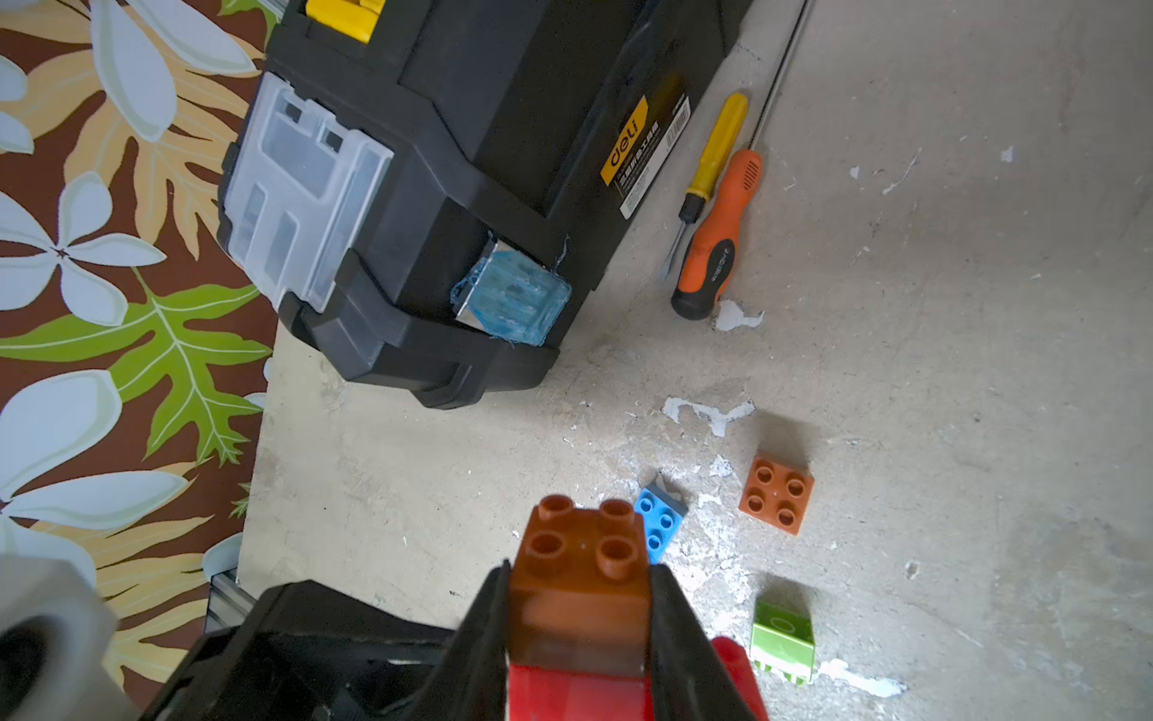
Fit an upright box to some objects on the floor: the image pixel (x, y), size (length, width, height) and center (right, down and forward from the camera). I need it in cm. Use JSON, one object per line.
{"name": "green toy brick", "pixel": [782, 640], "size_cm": [3.8, 3.2, 3.2], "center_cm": [12.1, 16.0, 24.2]}

